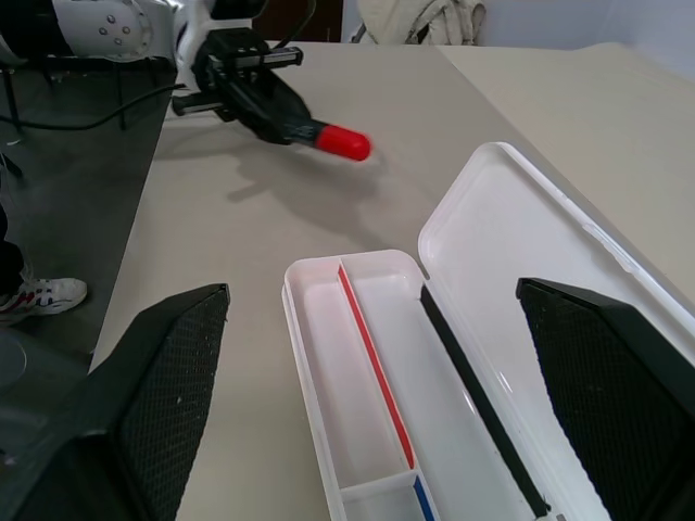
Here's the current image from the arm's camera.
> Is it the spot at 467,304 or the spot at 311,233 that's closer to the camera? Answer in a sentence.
Of the spot at 467,304 and the spot at 311,233, the shallower in depth is the spot at 467,304.
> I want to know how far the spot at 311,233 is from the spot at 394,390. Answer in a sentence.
Taking depth into account, the spot at 311,233 and the spot at 394,390 are 5.6 inches apart.
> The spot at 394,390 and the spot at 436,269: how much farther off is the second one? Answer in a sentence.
Relative to the spot at 394,390, the spot at 436,269 is further back by 1.8 inches.
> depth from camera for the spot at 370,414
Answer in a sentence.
From the viewpoint of this photo, the spot at 370,414 is 8.7 inches away.
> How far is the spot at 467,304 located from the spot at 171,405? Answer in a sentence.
The spot at 171,405 lies at a distance from the spot at 467,304 of about 8.2 inches.
